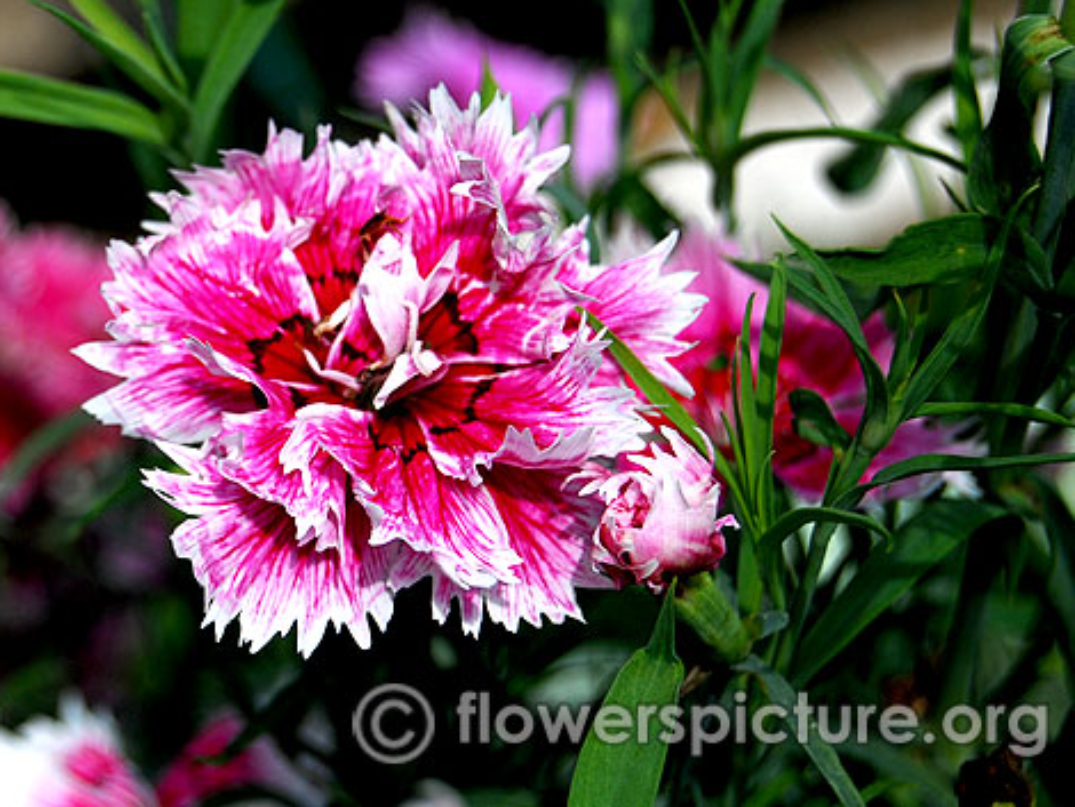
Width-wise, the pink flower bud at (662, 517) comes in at 0.4in.
